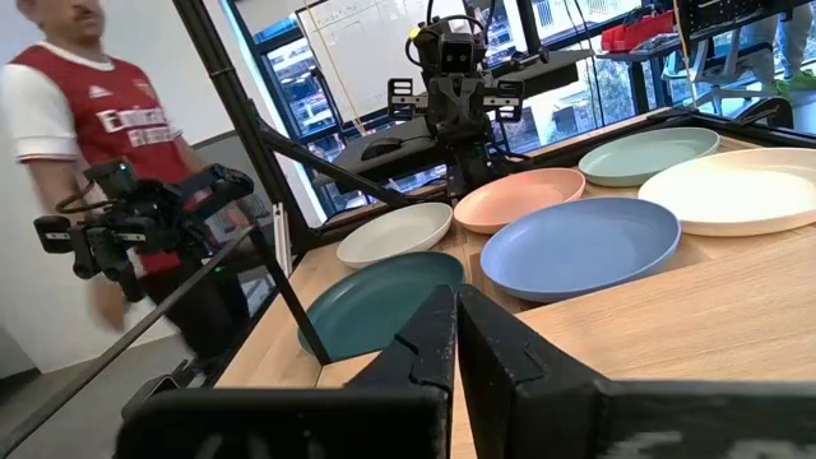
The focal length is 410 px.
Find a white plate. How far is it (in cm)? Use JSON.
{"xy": [409, 230], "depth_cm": 70.8}
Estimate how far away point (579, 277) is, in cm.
41.0
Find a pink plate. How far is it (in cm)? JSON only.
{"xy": [539, 189], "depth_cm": 67.4}
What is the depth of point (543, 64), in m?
1.028
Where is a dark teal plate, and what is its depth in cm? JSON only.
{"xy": [361, 311], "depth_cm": 50.1}
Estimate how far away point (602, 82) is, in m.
3.067
